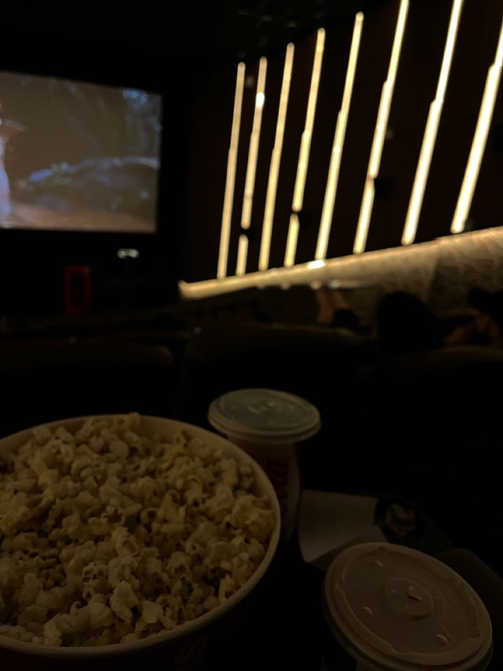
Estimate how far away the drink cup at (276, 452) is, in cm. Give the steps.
Edges: (210, 404), (294, 529)
Physical span ≈ 19.4 cm
Apparent span = √((294 − 210)² + (529 − 404)²) = 151 px
Focal length ≈ 500 px
Distance = focal length × physical span ÷ apparent span = 500 × 19.4 ÷ 151 = 64.2 cm
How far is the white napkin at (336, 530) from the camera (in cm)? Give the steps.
Edges: (297, 538), (385, 538)
Physical span ≈ 11.5 cm
Apparent span = 385 − 297 = 88 px
Distance = focal length × physical span ÷ apparent span = 500 × 11.5 ÷ 88 = 65.3 cm
